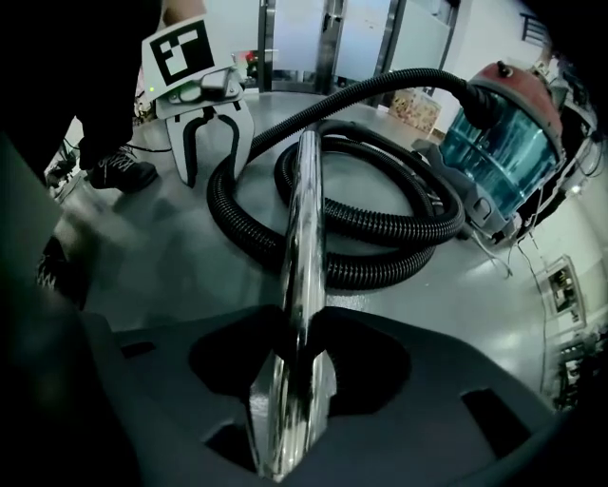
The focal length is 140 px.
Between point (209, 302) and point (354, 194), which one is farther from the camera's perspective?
point (354, 194)

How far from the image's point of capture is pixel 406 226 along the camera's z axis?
14.3 cm

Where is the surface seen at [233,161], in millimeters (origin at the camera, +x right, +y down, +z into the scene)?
(-97, -109, 181)

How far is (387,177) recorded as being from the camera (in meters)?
0.33

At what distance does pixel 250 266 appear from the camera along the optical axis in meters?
0.17

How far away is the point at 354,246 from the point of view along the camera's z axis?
0.667 feet

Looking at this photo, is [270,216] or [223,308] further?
[270,216]

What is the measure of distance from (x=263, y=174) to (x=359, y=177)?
8.50 inches

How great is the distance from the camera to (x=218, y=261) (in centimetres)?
17.2

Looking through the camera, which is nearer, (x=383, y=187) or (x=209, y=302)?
(x=209, y=302)

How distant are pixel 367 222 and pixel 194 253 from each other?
0.739ft

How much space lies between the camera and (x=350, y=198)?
0.26 meters

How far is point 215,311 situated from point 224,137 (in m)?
0.52

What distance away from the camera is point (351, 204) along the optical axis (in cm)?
25.0

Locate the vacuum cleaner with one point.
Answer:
(503,133)

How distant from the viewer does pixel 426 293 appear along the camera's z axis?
16.8cm

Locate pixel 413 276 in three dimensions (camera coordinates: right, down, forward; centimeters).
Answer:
(17.2, 5.9, 18.3)

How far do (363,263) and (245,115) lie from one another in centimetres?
23.5

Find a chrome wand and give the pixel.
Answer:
(306, 209)
